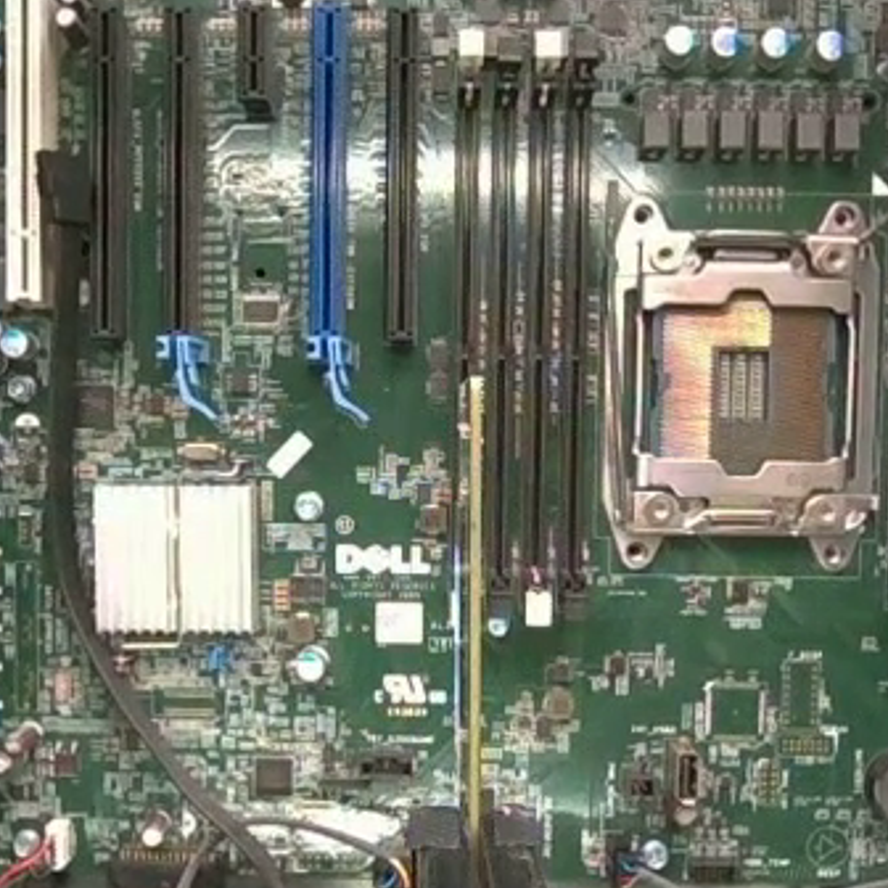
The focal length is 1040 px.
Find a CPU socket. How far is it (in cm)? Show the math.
Location: (741, 350)
Endpoints: (739, 534), (743, 232)
Size in pixels = √((743 - 739)² + (534 - 232)²) = 302 px
Physical size ≈ 8.4 cm
Distance = focal length · physical size / size in pixels = 1040 · 8.4 / 302 = 28.9 cm
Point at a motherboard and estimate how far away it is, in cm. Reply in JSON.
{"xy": [564, 376], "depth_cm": 29.3}
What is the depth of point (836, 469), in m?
0.291
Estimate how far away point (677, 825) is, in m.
0.301
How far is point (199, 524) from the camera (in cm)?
29.3
